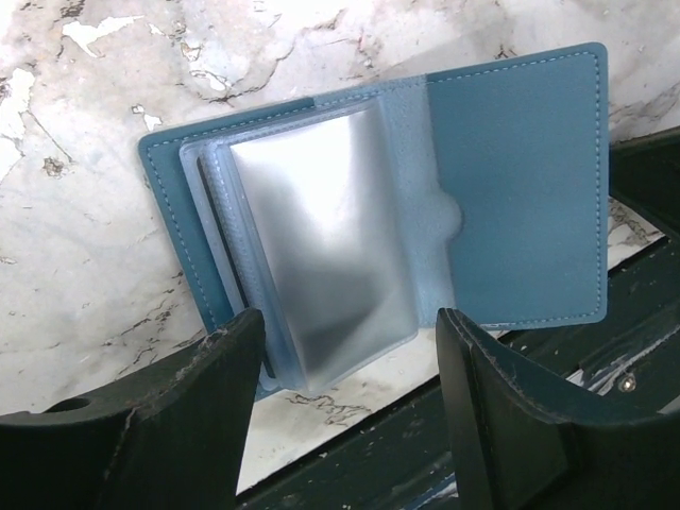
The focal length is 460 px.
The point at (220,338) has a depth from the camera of 0.115 m.
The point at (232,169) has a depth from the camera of 0.141 m.
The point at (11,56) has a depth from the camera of 0.131 m.
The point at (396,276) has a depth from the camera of 0.175 m.
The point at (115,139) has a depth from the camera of 0.144 m.
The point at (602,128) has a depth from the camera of 0.149 m.
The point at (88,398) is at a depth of 0.080 m.
